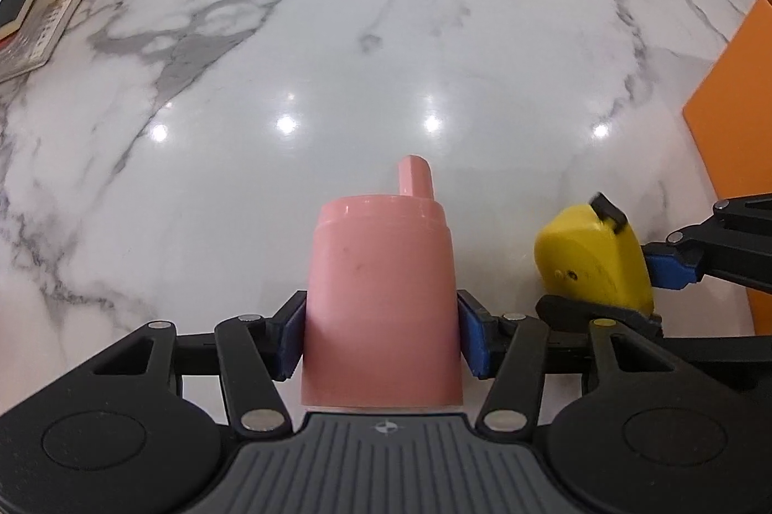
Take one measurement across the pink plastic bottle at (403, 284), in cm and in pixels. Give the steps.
Actual span ≈ 4.7 cm
Opposite edges: (307, 284), (455, 284)
Span in the image = 455 − 307 = 148 px
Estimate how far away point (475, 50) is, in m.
0.251
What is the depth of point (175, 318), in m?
0.165
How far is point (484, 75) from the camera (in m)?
0.240
